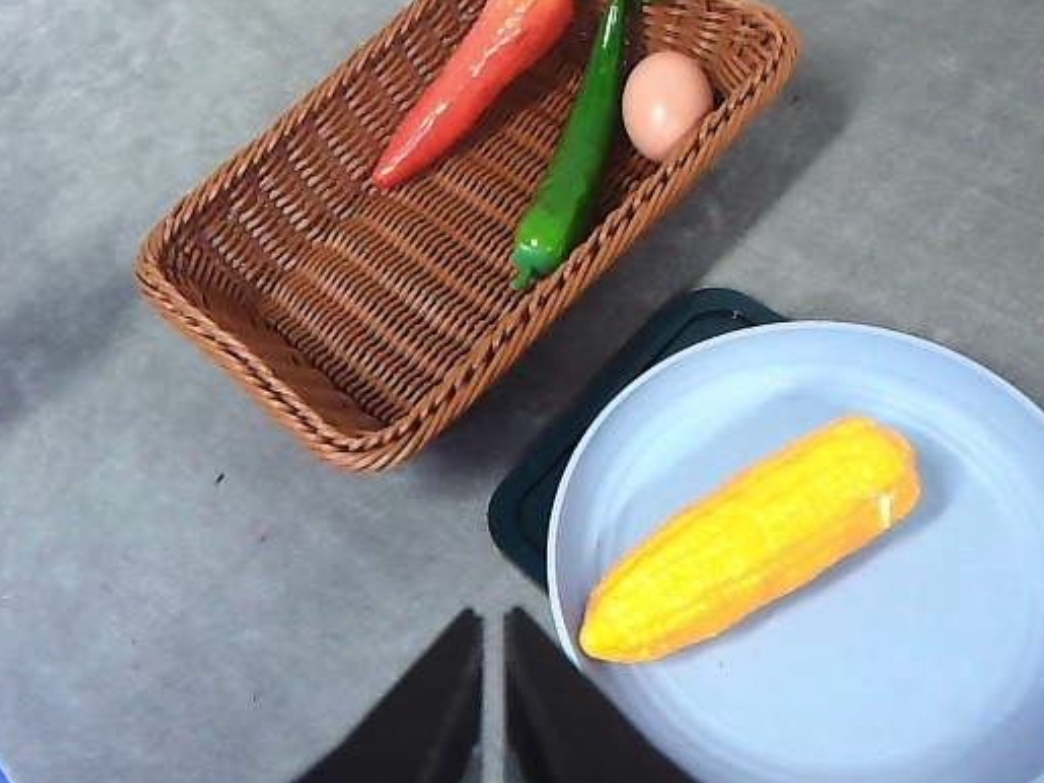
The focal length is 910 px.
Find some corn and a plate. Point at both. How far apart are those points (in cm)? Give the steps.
Corn: pixel (744, 544), depth ≈ 32.0 cm
Plate: pixel (911, 692), depth ≈ 32.6 cm
Difference in the image plane ≈ 8.0 cm
Depth difference = 32.6 - 32.0 = 0.6 cm
Straight-line distance = √(difference in the image plane² + depth difference²) = √(8.0² + 0.6²) = 8.0 cm
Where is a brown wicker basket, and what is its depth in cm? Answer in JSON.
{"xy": [357, 305], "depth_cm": 46.0}
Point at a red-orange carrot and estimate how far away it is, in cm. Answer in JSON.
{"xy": [524, 17], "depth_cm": 46.0}
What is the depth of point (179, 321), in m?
0.414
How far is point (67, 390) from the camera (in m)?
0.494
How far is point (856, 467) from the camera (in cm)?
32.1
